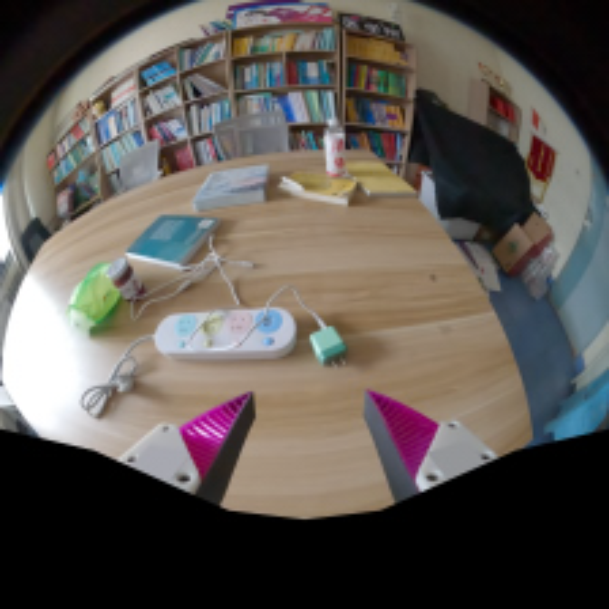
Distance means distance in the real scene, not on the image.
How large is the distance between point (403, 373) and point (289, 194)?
0.565 m

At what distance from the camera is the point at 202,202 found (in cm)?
58.9

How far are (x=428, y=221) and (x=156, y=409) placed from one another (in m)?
0.739

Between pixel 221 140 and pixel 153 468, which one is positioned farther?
pixel 221 140

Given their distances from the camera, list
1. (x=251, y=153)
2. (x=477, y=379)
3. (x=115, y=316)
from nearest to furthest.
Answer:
(x=477, y=379) → (x=115, y=316) → (x=251, y=153)

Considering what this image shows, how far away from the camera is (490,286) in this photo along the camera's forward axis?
50.28 inches

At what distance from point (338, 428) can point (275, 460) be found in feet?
0.306

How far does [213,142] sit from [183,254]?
1.646 metres

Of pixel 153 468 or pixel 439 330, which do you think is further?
pixel 439 330

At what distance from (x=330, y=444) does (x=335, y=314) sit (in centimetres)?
20.6

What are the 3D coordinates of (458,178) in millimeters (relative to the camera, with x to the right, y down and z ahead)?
(1161, -957, 1323)

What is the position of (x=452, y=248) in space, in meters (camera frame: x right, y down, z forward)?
(0.363, -0.136, 0.492)

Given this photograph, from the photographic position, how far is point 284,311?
0.355 metres

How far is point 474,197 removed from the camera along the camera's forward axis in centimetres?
132.9

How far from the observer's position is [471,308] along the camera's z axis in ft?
1.261

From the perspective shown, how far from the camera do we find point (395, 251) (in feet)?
1.578

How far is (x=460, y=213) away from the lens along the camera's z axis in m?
1.450

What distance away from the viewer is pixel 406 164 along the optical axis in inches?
69.29

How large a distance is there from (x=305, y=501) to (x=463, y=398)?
0.897 ft

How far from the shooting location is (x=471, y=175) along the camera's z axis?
1276mm

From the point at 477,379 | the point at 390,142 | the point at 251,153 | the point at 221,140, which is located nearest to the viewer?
the point at 477,379

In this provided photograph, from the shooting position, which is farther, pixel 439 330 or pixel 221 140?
pixel 221 140

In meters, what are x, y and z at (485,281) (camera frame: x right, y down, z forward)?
(1.266, -0.160, 1.306)
